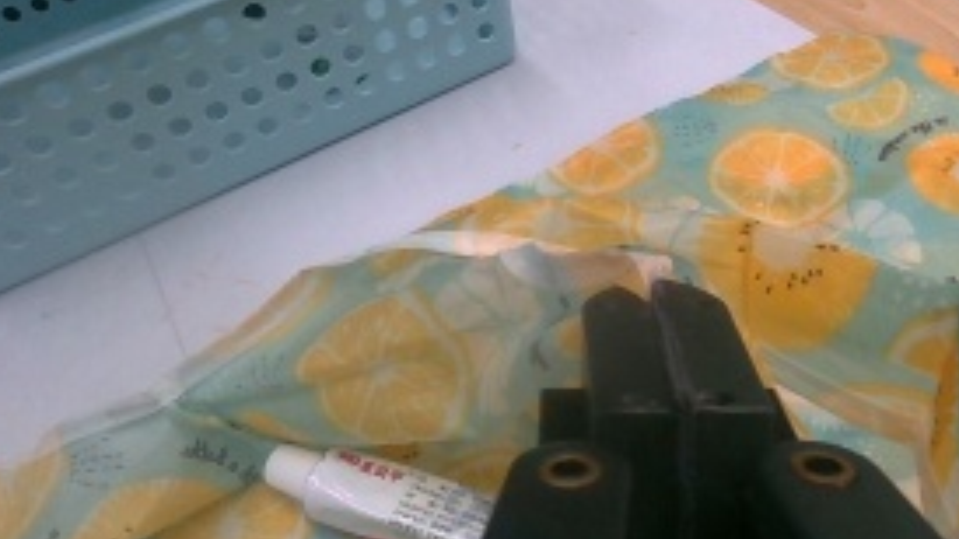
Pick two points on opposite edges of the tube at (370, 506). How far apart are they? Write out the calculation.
True size ≈ 2.2 cm
Opposite edges: (361, 536), (386, 460)
Size in pixels = sqrt((386 - 361)^2 + (536 - 460)^2) = 80 px
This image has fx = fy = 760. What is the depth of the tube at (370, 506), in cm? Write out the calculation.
Depth = focal length * true size / size in pixels = 760 * 2.2 / 80 = 20.9 cm
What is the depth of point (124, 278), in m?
0.304
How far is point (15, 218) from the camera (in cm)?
28.5
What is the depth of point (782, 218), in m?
0.278
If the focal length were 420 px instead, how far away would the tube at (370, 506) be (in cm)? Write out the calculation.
Depth = focal length * true size / size in pixels = 420 * 2.2 / 80 = 11.6 cm
